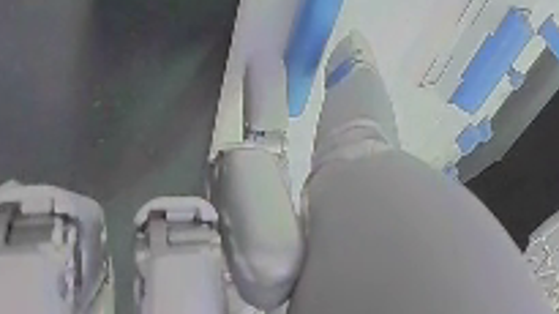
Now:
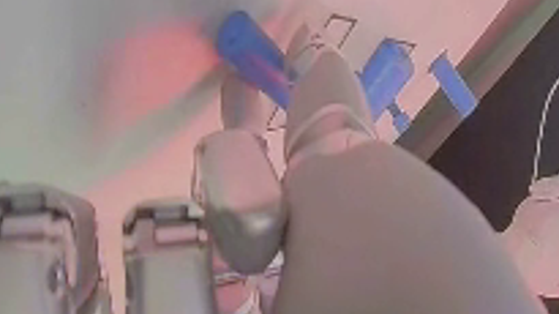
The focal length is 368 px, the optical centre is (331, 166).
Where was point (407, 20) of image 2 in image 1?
out of view
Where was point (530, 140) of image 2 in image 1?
out of view
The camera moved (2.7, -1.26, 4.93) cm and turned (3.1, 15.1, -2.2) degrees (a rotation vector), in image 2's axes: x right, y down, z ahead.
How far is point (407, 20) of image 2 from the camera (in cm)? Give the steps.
Same point in image 1: out of view, so can't triangulate
Depth by eye ≈ 20.9 cm
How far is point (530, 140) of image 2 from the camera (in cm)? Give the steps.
Same point in image 1: out of view, so can't triangulate
Depth by eye ≈ 73.7 cm
